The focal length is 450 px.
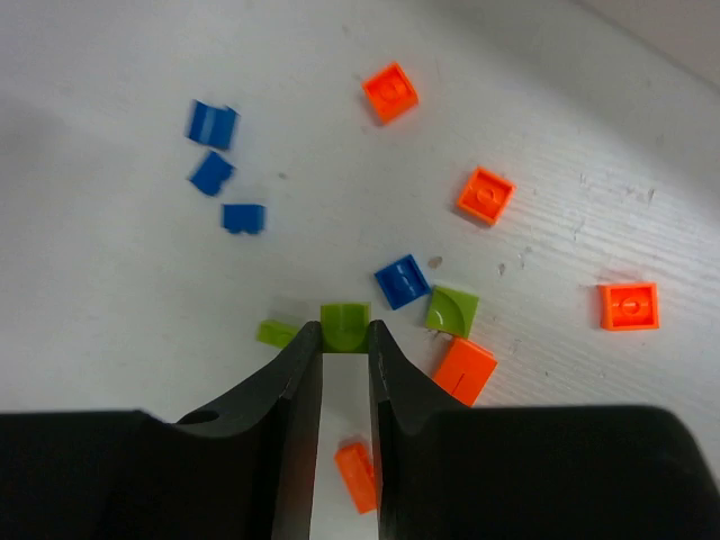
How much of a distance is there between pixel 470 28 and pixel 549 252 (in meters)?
0.089

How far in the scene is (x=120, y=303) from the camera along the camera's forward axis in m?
0.193

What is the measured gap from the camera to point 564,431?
1.28 inches

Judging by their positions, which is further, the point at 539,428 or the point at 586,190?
the point at 586,190

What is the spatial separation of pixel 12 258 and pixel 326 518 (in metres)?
0.183

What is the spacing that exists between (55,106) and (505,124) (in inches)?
7.73

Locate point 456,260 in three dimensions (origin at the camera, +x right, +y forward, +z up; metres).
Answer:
(0.035, 0.168, 0.005)

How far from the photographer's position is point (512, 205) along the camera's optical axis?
0.537 feet

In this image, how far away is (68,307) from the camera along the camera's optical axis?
0.198 meters

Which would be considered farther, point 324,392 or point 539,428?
point 324,392

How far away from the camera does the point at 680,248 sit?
15.4 centimetres

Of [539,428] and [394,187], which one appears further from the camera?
[394,187]

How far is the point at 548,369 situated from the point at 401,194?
0.279 ft

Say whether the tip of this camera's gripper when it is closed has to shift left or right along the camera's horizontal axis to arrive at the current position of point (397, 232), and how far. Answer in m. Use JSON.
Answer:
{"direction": "right", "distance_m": 0.019}

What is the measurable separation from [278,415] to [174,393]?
0.136m

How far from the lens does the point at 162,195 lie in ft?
0.622

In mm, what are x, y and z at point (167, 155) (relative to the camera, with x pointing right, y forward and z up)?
(-84, 189, 50)

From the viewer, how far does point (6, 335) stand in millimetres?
204

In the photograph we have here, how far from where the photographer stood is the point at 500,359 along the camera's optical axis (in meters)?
0.165

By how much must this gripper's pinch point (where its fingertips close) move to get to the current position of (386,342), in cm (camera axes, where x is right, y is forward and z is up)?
(1.2, -2.9, 0.1)

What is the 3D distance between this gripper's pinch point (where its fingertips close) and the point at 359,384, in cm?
3.5

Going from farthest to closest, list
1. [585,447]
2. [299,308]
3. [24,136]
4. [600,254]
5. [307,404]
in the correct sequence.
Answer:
[24,136]
[299,308]
[600,254]
[307,404]
[585,447]

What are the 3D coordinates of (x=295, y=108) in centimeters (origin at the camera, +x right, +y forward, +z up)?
(-2.7, 17.9, 6.6)

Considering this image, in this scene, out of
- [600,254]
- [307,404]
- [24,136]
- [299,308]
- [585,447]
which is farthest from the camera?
[24,136]

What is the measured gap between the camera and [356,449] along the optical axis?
0.558 ft

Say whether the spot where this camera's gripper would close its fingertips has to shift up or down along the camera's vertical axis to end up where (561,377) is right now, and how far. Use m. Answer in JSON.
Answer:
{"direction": "down", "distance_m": 0.019}

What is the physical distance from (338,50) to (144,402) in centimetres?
16.8
